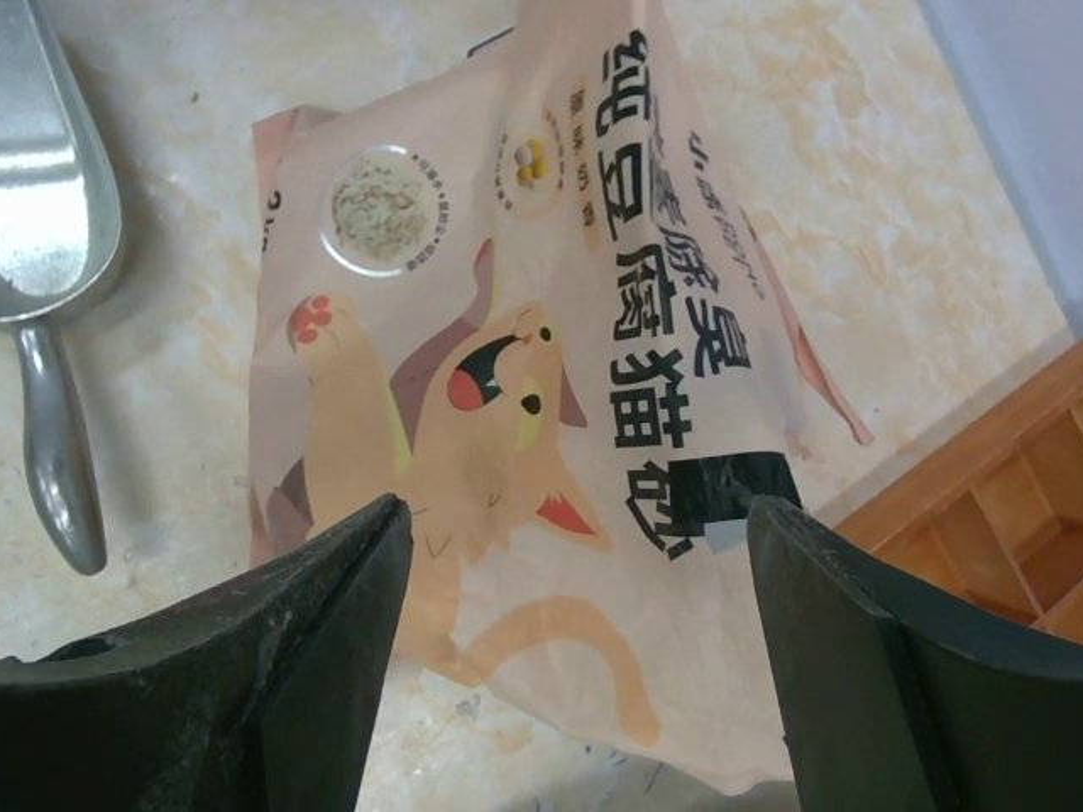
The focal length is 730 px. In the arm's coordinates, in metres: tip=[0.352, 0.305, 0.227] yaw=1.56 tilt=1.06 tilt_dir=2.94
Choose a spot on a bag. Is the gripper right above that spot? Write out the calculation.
Bag: at (535, 362)
Going straight down, the gripper lands at: (484, 518)
Error right in the picture ≈ 0.015 m
Error up in the picture ≈ 0.053 m
Picture right, in the arm's axes = (cos(yaw), sin(yaw)) = (cos(1.56), sin(1.56)) = (0.011, 1.000)
Picture up, in the arm's axes = (-sin(yaw), cos(yaw)) = (-1.000, 0.011)
Move = error right × picture right + error up × picture up = 0.015 × (0.011, 1.000) + 0.053 × (-1.000, 0.011) = (-0.053, 0.016) m
New position = tip + move = (0.352, 0.305) + (-0.053, 0.016) = (0.299, 0.321) m
Distance to move = √((-0.053)² + 0.016²) = 0.055 m
Lined up (within 0.02 m)? 0.055 ≥ 0.02, so no
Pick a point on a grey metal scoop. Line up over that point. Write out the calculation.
Grey metal scoop: at (2, 193)
Going straight down, the gripper lands at: (484, 518)
Error right in the picture ≈ -0.185 m
Error up in the picture ≈ 0.130 m
Picture right, in the arm's axes = (cos(yaw), sin(yaw)) = (cos(1.56), sin(1.56)) = (0.011, 1.000)
Picture up, in the arm's axes = (-sin(yaw), cos(yaw)) = (-1.000, 0.011)
Move = error right × picture right + error up × picture up = -0.185 × (0.011, 1.000) + 0.130 × (-1.000, 0.011) = (-0.132, -0.184) m
New position = tip + move = (0.352, 0.305) + (-0.132, -0.184) = (0.220, 0.121) m
Distance to move = √((-0.132)² + (-0.184)²) = 0.226 m
Lined up before the move (within 0.02 m)? 0.226 ≥ 0.02, so no
